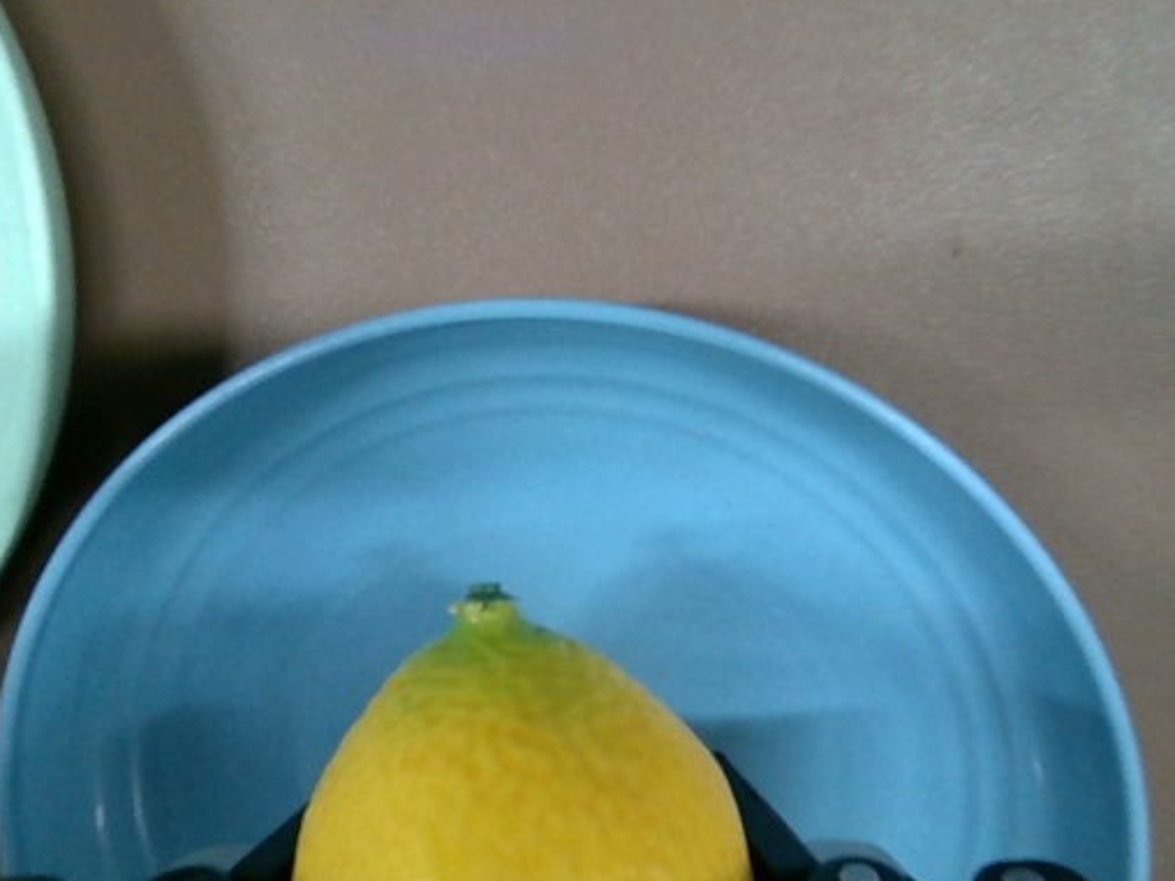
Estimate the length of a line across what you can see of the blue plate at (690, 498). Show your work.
Real size ≈ 16.9 cm
Edges: (34, 597), (1086, 615)
Apparent size = √((1086 − 34)² + (615 − 597)²) = 1052 px
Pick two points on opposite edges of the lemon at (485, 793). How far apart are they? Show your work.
Real size ≈ 5.1 cm
Edges: (315, 793), (729, 793)
Apparent size = 729 − 315 = 414 px
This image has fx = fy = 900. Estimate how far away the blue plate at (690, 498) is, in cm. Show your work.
Depth = focal length × real size ÷ apparent size = 900 × 16.9 ÷ 1052 = 14.5 cm
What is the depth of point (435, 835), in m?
0.094
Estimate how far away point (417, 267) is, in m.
0.161
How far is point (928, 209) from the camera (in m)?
0.151
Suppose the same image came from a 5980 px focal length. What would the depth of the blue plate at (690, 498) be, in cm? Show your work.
Depth = focal length × real size ÷ apparent size = 5980 × 16.9 ÷ 1052 = 96.1 cm
